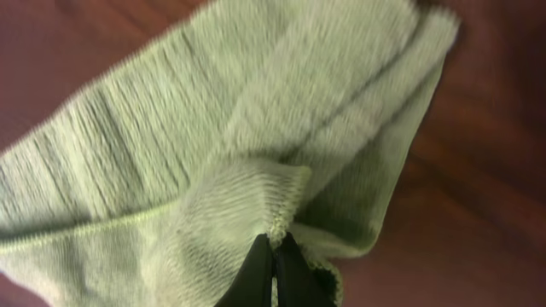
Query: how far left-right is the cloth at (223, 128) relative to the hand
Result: About 27 mm left, I think.
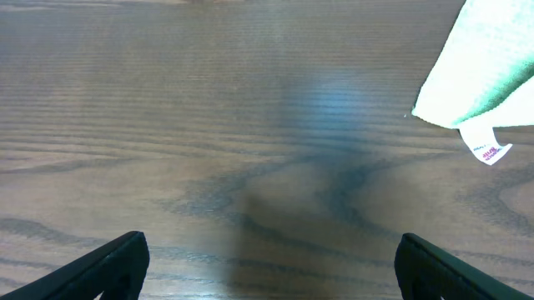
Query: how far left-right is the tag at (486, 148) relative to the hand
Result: About 169 mm right, I think.
